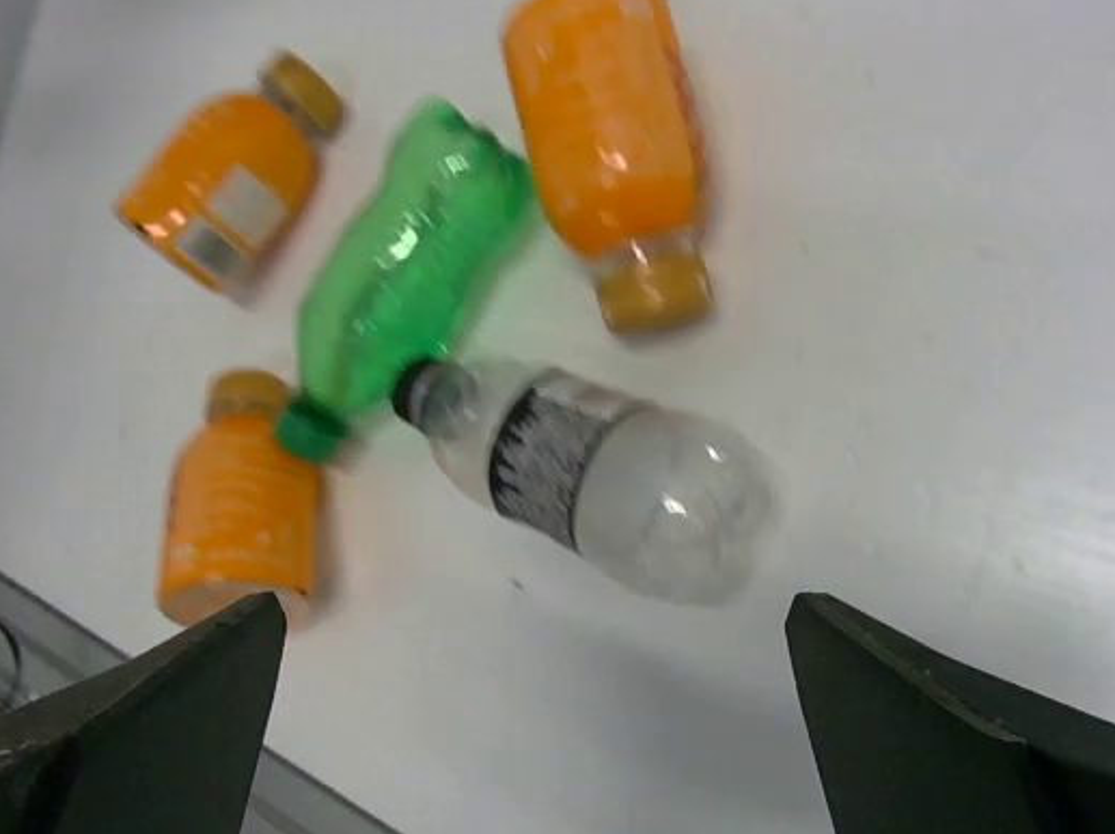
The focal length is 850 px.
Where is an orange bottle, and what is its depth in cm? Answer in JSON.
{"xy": [592, 52], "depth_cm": 28.7}
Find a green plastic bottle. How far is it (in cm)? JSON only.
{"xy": [395, 292], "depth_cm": 35.1}
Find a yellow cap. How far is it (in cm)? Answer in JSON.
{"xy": [309, 95], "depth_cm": 41.7}
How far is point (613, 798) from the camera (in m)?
0.308
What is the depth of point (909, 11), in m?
0.296
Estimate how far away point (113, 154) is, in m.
0.558
